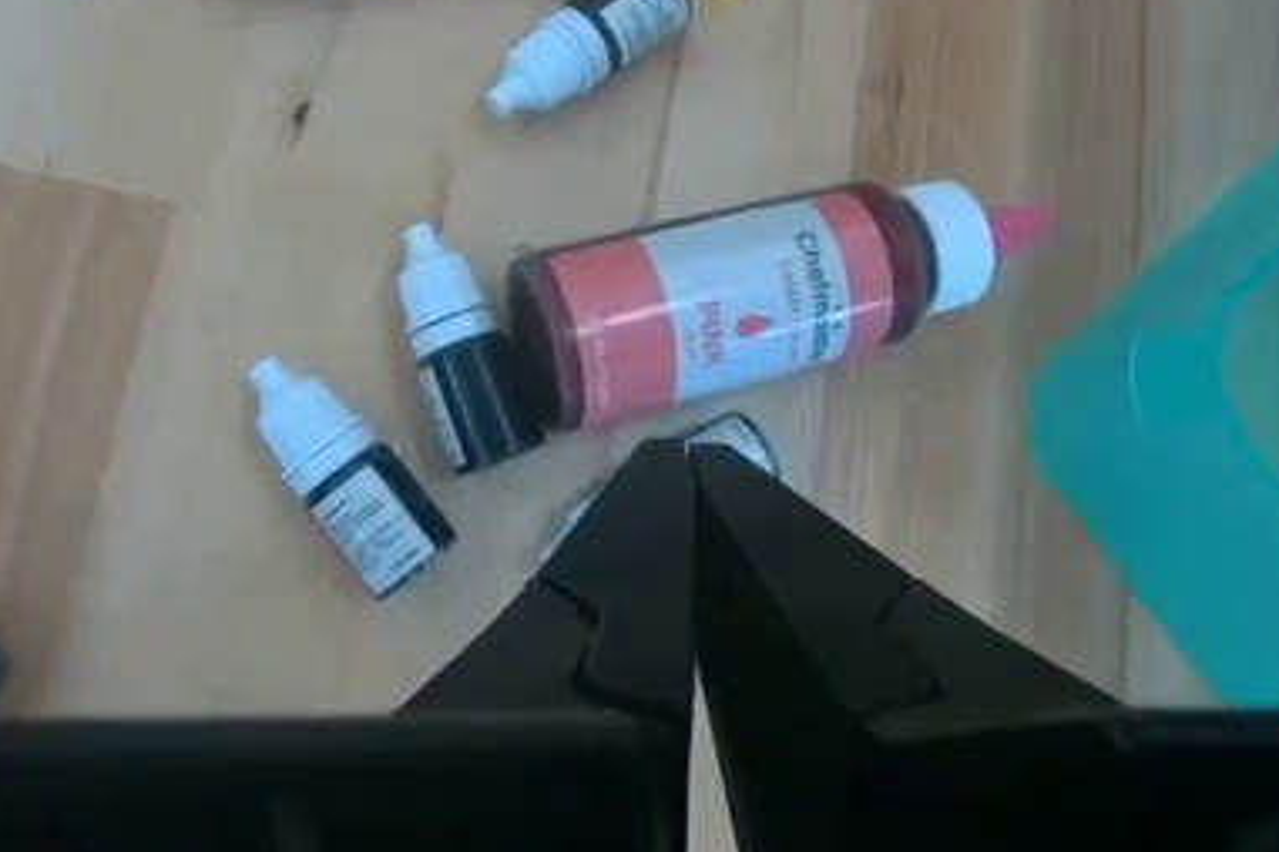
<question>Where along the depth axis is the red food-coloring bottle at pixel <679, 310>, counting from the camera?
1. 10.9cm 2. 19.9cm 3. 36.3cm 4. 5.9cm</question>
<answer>2</answer>
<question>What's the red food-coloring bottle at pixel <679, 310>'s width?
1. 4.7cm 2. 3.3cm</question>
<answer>2</answer>
